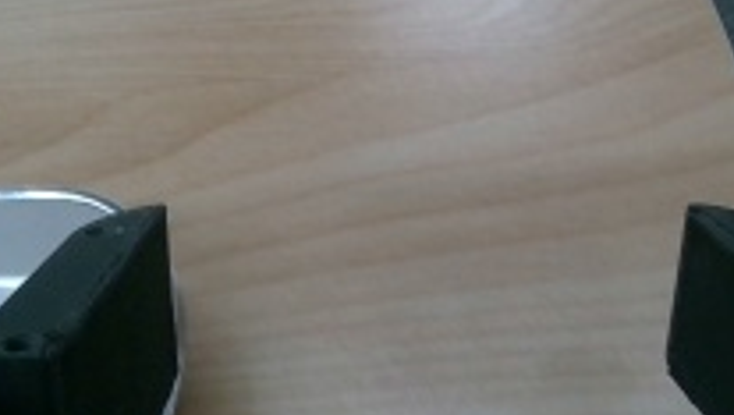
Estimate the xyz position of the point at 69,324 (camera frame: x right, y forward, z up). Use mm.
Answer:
(-26, 68, -10)

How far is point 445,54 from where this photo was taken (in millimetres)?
185

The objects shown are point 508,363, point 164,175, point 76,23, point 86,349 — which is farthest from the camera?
point 76,23

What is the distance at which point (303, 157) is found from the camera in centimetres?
17.2

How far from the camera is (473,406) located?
0.438ft

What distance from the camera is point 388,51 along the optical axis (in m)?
0.189

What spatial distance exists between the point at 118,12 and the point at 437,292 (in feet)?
0.412

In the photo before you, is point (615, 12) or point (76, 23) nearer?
point (615, 12)

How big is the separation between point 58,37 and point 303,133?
0.082 m

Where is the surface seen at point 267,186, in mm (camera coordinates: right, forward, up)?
(-22, 169, 5)

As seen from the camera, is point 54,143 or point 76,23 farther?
point 76,23

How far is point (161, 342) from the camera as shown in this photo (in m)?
0.090

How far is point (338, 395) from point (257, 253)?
3.6 cm

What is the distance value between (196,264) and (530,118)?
0.257 feet

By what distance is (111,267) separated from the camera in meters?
0.079

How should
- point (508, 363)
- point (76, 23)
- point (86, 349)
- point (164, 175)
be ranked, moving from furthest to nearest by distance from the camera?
1. point (76, 23)
2. point (164, 175)
3. point (508, 363)
4. point (86, 349)

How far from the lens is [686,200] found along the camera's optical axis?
15.2 centimetres

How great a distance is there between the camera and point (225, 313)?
0.151m

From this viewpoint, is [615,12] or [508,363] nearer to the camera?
[508,363]

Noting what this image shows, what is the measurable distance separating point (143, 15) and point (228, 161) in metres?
0.062

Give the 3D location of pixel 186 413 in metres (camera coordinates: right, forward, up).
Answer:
(-0.033, 0.140, -0.038)

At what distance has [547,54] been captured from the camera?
180 millimetres
